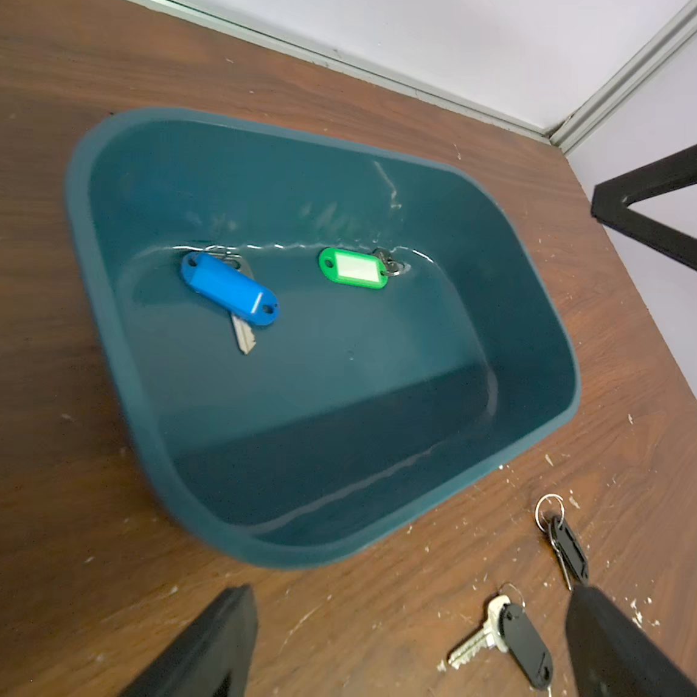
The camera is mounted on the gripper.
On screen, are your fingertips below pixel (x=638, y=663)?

No.

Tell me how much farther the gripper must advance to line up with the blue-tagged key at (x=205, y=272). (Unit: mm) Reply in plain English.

Around 131 millimeters forward.

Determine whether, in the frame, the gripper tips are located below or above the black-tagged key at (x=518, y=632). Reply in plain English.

The gripper tips appear above the black-tagged key at (x=518, y=632) in the frame.

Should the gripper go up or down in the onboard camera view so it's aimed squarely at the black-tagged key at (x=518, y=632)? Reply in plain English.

Down, in its own frame.

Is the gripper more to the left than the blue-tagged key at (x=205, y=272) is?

No

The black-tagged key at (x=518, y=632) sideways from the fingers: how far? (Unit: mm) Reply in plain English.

66 millimeters to the right.

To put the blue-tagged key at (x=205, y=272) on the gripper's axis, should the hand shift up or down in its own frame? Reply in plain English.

Move up.

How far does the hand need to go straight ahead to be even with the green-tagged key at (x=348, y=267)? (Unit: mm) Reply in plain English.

The green-tagged key at (x=348, y=267): 195 millimeters.

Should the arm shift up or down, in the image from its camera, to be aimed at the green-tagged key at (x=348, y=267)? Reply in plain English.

The gripper should go up.

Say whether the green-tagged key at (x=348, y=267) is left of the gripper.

Yes

